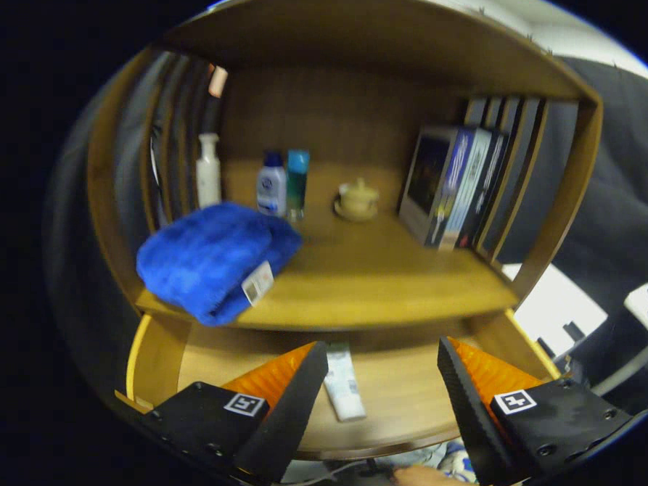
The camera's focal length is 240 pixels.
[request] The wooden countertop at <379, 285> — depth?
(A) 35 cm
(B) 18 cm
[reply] (A) 35 cm
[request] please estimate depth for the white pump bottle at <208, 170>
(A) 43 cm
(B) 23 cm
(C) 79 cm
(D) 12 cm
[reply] (A) 43 cm
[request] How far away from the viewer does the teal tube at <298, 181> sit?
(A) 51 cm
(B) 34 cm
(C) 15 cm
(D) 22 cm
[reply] (A) 51 cm
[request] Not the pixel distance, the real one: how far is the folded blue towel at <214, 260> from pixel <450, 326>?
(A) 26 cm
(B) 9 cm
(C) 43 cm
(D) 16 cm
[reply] (C) 43 cm
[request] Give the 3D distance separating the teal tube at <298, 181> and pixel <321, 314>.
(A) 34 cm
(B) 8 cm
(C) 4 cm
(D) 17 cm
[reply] (A) 34 cm
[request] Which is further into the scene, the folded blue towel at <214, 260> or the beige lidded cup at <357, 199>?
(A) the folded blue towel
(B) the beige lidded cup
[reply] (B) the beige lidded cup
